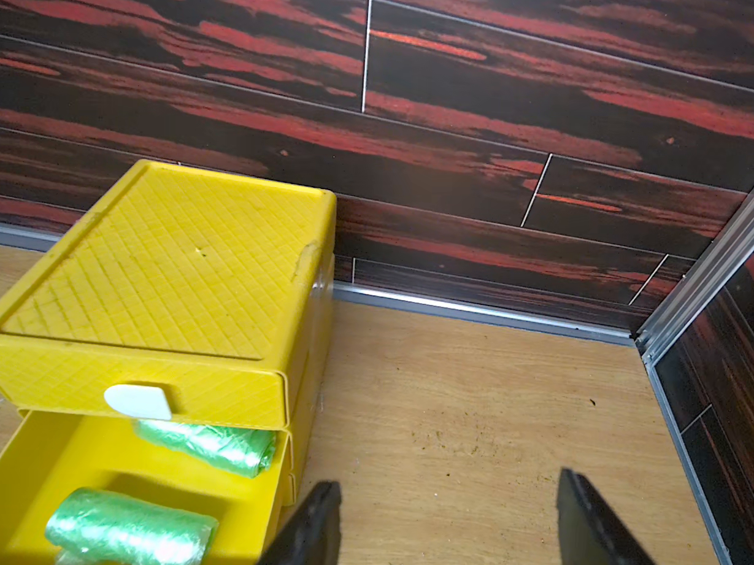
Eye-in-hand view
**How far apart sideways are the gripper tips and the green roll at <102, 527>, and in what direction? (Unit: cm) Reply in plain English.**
Laterally, the green roll at <102, 527> lies away from the gripper tips by 23.7cm to the left.

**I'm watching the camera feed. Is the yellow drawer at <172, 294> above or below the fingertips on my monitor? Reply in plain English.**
In the image, the yellow drawer at <172, 294> is above the fingertips.

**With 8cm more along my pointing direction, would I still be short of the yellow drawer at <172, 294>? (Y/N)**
Y

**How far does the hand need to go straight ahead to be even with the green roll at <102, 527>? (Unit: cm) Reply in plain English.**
Measured along the approach axis, the fingertips are short of the green roll at <102, 527> by 11.6cm.

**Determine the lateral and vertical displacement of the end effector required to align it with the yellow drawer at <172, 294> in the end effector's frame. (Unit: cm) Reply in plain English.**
In gripper coordinates, pointing the fingers straight at the yellow drawer at <172, 294> calls for a shift of 19.5cm to the left and 6.2cm down.

